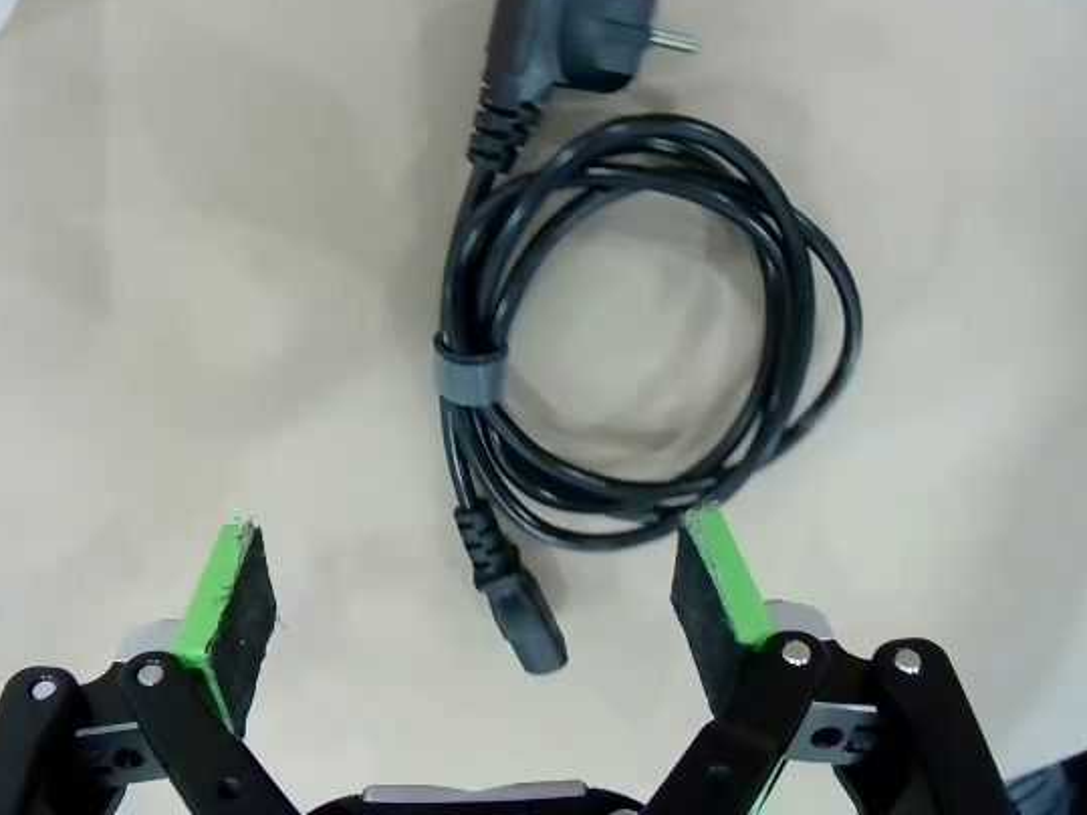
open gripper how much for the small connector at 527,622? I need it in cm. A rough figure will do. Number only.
2
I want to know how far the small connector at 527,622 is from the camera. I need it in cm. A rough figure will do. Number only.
22
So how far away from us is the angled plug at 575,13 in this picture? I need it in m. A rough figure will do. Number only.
0.15
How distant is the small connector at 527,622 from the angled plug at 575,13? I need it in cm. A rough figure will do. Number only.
18
